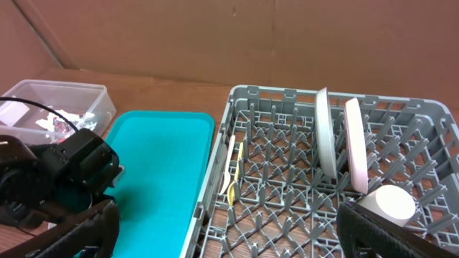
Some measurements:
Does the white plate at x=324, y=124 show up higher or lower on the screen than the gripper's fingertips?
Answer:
higher
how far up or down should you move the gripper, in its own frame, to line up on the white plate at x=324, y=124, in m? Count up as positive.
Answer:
-0.085
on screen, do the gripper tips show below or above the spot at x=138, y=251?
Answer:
above
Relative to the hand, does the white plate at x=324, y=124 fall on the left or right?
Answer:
right
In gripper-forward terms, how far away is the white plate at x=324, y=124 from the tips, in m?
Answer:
0.289
